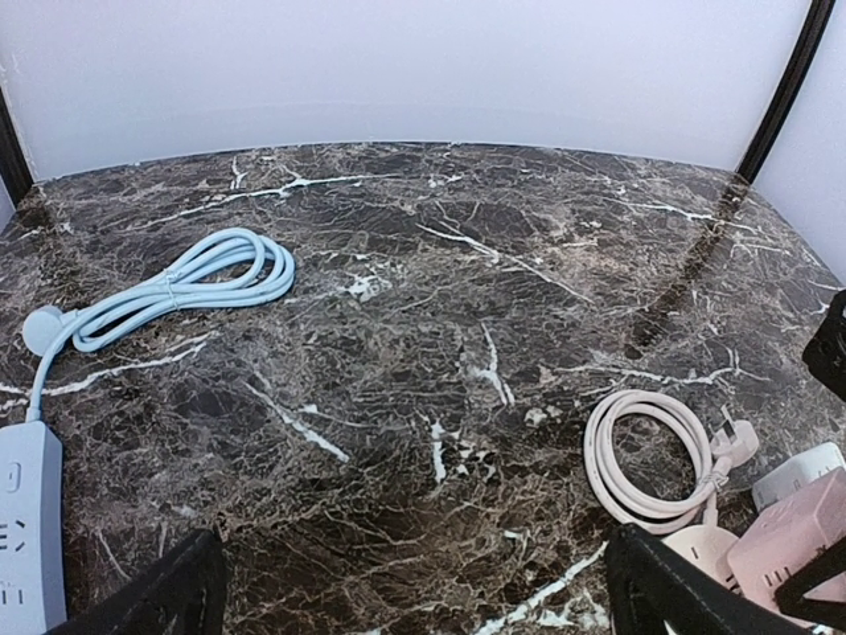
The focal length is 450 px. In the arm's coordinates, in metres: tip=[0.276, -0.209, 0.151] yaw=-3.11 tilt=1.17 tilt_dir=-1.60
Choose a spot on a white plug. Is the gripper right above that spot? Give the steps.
White plug: pixel (780, 482)
Where the gripper would land: (382, 616)
Gap right in the picture ≈ 0.262 m
Gap up in the picture ≈ 0.047 m
Picture right, in the arm's axes = (cos(yaw), sin(yaw)) = (cos(-3.11), sin(-3.11)) = (-1.000, -0.032)
Picture up, in the arm's axes = (-sin(yaw), cos(yaw)) = (0.032, -1.000)
Move = gap right × picture right + gap up × picture up = 0.262 × (-1.000, -0.032) + 0.047 × (0.032, -1.000) = (-0.260, -0.055) m
Goal = tip + move = (0.276, -0.209) + (-0.260, -0.055) = (0.016, -0.264) m
Length of the move = √((-0.260)² + (-0.055)²) = 0.266 m
Lined up (within 0.02 m)? 0.266 ≥ 0.02, so no
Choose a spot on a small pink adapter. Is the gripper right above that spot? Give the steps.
Small pink adapter: pixel (759, 561)
Where the gripper would land: (382, 616)
Gap right in the picture ≈ 0.174 m
Gap up in the picture ≈ -0.005 m (as if seen from straight overhead; perspective puts the point's pixel above the landing spot)
Picture right, in the arm's axes = (cos(yaw), sin(yaw)) = (cos(-3.11), sin(-3.11)) = (-1.000, -0.032)
Picture up, in the arm's axes = (-sin(yaw), cos(yaw)) = (0.032, -1.000)
Move = gap right × picture right + gap up × picture up = 0.174 × (-1.000, -0.032) + (-0.005) × (0.032, -1.000) = (-0.174, -0.001) m
Goal = tip + move = (0.276, -0.209) + (-0.174, -0.001) = (0.102, -0.210) m
Length of the move = √((-0.174)² + (-0.001)²) = 0.174 m
Lined up (within 0.02 m)? 0.174 ≥ 0.02, so no
